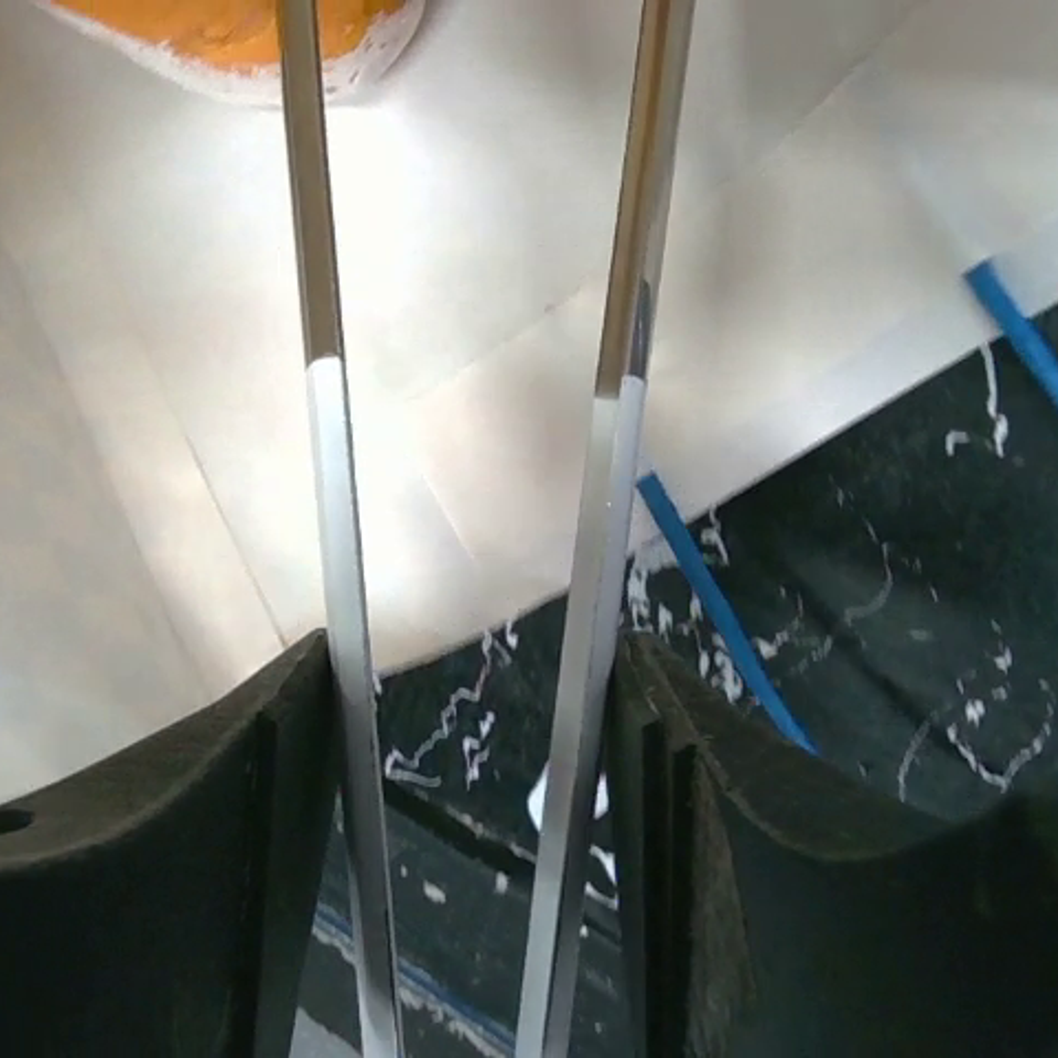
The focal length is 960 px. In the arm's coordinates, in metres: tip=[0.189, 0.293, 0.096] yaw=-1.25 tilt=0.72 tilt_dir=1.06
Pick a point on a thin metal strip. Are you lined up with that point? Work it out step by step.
Thin metal strip: pixel (576, 728)
Going straight down, the gripper lands at: (667, 504)
Gap right in the image ≈ 0.021 m (measured in the arm's xy plane; from this camera angle, the point appears left of the landing spot)
Gap up in the image ≈ -0.003 m
Image right, in the arm's axes = (cos(yaw), sin(yaw)) = (cos(-1.25), sin(-1.25)) = (0.315, -0.949)
Image up, in the arm's axes = (-sin(yaw), cos(yaw)) = (0.949, 0.315)
Move = gap right × image right + gap up × image up = 0.021 × (0.315, -0.949) + (-0.003) × (0.949, 0.315) = (0.004, -0.021) m
Goal = tip + move = (0.189, 0.293) + (0.004, -0.021) = (0.193, 0.272) m
Length of the move = √(0.004² + (-0.021)²) = 0.021 m
Lined up (within 0.02 m)? 0.021 ≥ 0.02, so no
